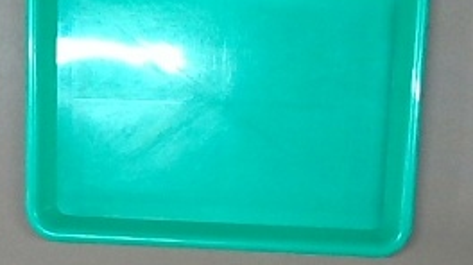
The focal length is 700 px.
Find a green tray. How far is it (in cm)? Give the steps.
Pixel: (223, 97)
Edge pixels: (29, 94), (417, 106)
Apparent span = √((417 − 29)² + (106 − 94)²) = 388 px
True span ≈ 33.3 cm
Depth = focal length × true span / apparent span = 700 × 33.3 / 388 = 60.1 cm
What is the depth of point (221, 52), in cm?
60.6
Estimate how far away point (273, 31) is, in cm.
60.1
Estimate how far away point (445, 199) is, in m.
0.616
